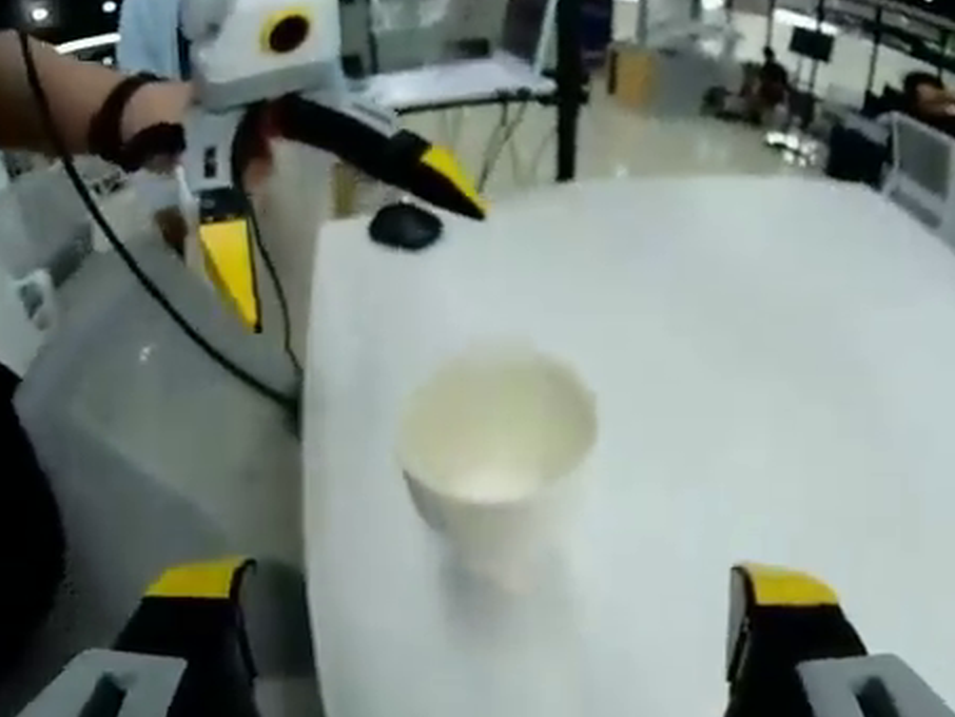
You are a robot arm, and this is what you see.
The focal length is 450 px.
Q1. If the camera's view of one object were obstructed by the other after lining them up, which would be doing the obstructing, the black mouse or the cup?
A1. The cup

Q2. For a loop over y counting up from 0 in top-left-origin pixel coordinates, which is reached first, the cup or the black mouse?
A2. The black mouse

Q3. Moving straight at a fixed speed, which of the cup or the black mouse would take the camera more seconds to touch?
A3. The black mouse

